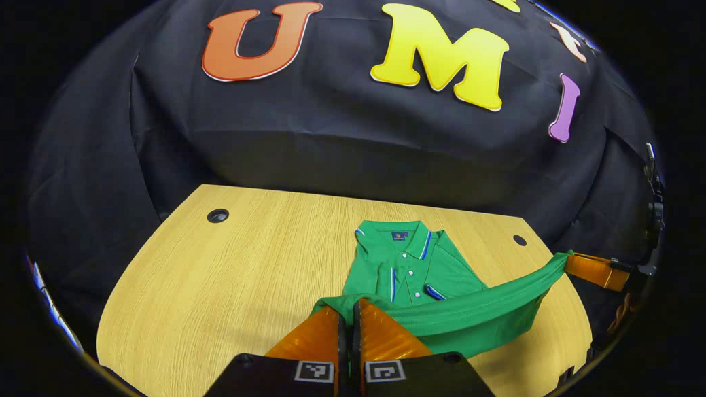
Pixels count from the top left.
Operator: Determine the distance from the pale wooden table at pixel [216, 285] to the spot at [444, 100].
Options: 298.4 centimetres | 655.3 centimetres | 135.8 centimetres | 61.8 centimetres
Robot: 61.8 centimetres
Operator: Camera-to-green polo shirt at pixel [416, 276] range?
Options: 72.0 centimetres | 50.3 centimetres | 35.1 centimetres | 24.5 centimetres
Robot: 35.1 centimetres
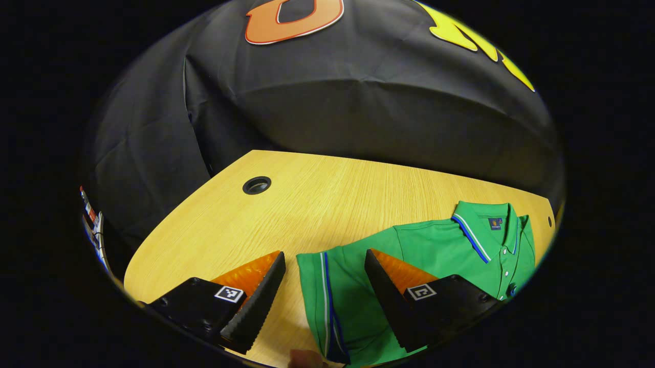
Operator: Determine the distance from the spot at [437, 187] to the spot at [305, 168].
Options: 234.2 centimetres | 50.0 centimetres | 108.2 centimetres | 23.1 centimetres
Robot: 23.1 centimetres
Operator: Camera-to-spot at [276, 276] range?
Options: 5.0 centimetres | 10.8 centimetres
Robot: 10.8 centimetres
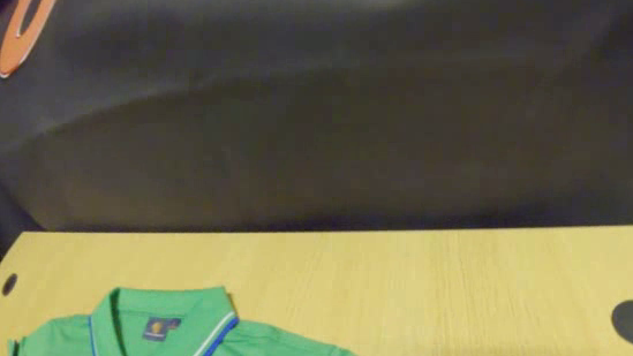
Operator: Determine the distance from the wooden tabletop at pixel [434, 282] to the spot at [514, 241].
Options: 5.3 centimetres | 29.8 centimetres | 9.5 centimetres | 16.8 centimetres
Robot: 9.5 centimetres
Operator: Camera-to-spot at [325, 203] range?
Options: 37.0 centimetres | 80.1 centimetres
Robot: 37.0 centimetres
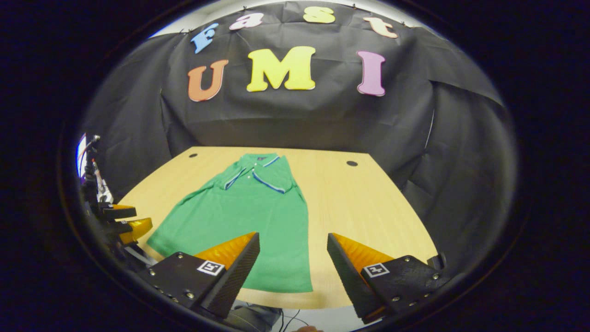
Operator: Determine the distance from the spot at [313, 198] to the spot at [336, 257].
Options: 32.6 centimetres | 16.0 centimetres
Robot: 32.6 centimetres
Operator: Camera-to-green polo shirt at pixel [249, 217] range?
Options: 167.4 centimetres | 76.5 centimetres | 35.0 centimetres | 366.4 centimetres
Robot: 35.0 centimetres
